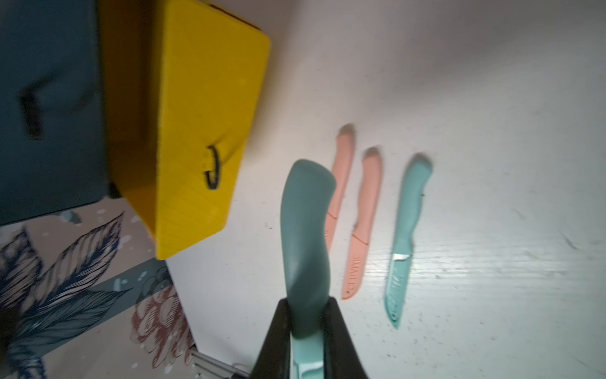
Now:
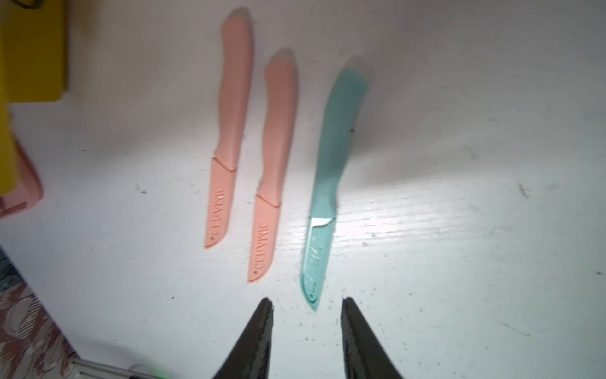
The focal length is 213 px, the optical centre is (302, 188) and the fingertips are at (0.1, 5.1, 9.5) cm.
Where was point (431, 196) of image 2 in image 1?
[491, 243]
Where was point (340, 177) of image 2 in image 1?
[415, 225]
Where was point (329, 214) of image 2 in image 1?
[408, 252]
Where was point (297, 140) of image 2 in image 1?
[382, 200]
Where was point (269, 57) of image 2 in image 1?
[365, 151]
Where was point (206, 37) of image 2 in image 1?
[324, 139]
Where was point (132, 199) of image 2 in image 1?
[261, 232]
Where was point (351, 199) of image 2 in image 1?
[424, 241]
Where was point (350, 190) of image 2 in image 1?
[423, 235]
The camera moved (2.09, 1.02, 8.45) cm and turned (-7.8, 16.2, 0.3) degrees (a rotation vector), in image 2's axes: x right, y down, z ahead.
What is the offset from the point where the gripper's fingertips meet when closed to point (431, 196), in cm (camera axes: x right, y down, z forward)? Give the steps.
In image 1: (491, 243)
Lens distortion: small
Without the rotation = (491, 243) rotated by (7.8, -16.2, -0.3) degrees = (401, 205)
Shift in x = 401 - 431 = -30 px
Pixels from centre = 401 - 302 = 99 px
Depth = (focal length · move right - pixels from centre · move ahead) / shift = (213 · 2.09 - 99 · 8.45) / (-30) = (445.17 - 836.55) / (-30) = -391.38 / (-30) = 13.0 cm
Right of the camera = (x - centre x) · depth / focal length = (431 - 302) · 13.0 / 213 = 7.9 cm
Down from the camera = (y - centre y) · depth / focal length = (196 - 188) · 13.0 / 213 = 0.5 cm
Offset = (right, down, depth) - fingertips = (7.9, 0.5, 13.0) - (0.1, 5.1, 9.5) = (7.8, -4.6, 3.5) cm
Between the fingers? no
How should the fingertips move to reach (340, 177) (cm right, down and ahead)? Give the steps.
In image 1: (415, 225)
Lens distortion: small, but non-square pixels can throw off triangulation
Depth by eye ≈ 13.9 cm
Right of the camera = (x - centre x) · depth / focal length = (340 - 302) · 13.9 / 213 = 2.5 cm
Down from the camera = (y - centre y) · depth / focal length = (177 - 188) · 13.9 / 213 = -0.7 cm
Offset = (right, down, depth) - fingertips = (2.5, -0.7, 13.9) - (0.1, 5.1, 9.5) = (2.4, -5.8, 4.4) cm
Between the fingers? no
